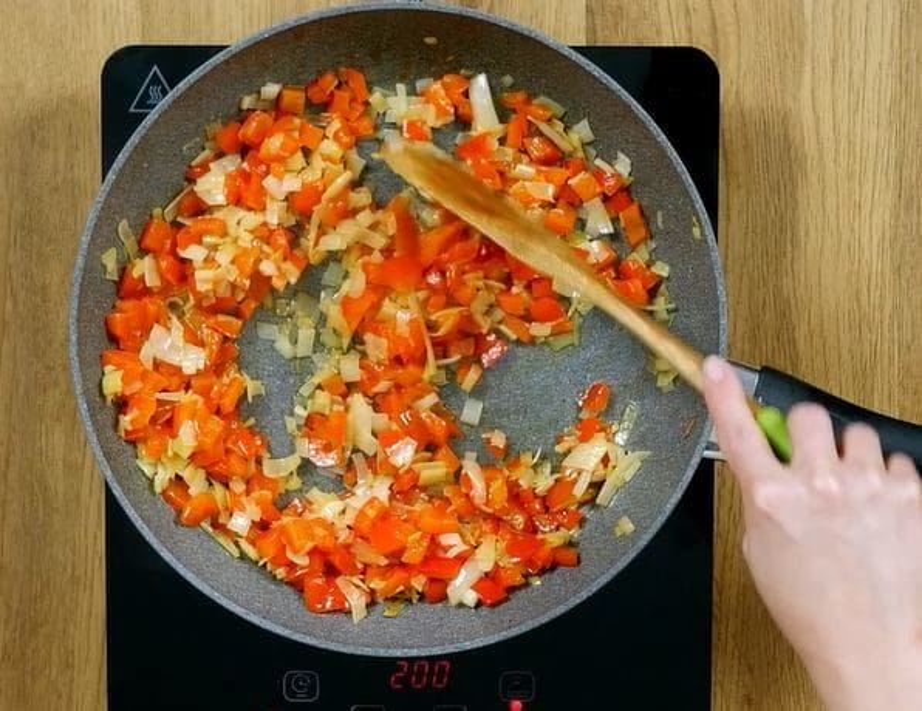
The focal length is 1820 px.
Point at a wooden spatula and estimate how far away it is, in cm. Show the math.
Pixel: (532, 244)
Edges: (390, 139), (700, 371)
Size in the image = √((700 − 390)² + (371 − 139)²) = 387 px
Physical size ≈ 16.0 cm
Distance from the camera = focal length × physical size / size in the image = 1820 × 16.0 / 387 = 75.2 cm
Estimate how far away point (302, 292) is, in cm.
79.8
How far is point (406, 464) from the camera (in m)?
0.79
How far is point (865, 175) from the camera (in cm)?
79.2
